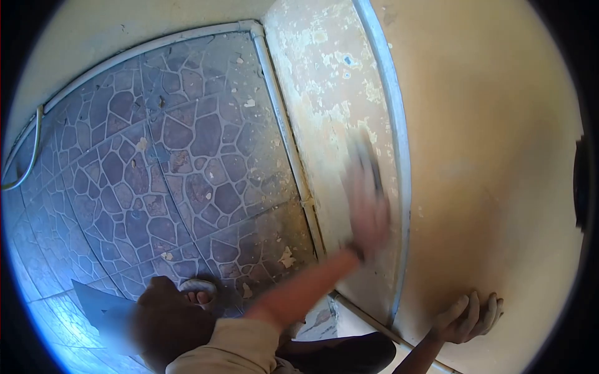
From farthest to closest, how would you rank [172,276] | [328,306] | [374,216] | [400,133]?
[328,306] > [172,276] > [374,216] > [400,133]

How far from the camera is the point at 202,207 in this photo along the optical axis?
38.7 centimetres

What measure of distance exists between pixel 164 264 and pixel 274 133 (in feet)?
1.39

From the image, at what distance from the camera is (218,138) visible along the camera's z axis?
0.38 m

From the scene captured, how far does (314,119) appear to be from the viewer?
0.36 metres

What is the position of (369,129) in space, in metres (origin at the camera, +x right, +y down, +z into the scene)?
(0.110, -0.081, 0.263)

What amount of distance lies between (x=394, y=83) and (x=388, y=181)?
0.14 m

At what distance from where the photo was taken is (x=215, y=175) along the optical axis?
15.40 inches

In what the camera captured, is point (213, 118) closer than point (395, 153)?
No

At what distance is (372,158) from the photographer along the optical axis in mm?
269

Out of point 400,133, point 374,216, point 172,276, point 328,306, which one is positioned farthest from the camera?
point 328,306

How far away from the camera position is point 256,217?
0.46 m

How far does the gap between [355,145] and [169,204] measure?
1.266 feet

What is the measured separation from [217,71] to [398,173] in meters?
0.41

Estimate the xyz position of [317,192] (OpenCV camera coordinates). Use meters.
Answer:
(0.054, 0.021, 0.462)

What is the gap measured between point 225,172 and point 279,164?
0.13 meters

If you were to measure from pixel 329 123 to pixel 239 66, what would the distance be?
251 millimetres

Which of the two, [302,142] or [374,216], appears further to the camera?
[302,142]

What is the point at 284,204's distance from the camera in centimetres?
48.5

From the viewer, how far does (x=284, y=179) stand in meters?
0.47

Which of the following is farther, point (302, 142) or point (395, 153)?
point (302, 142)

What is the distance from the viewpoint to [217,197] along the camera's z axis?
402mm

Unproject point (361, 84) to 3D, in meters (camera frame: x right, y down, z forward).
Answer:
(0.095, -0.143, 0.237)
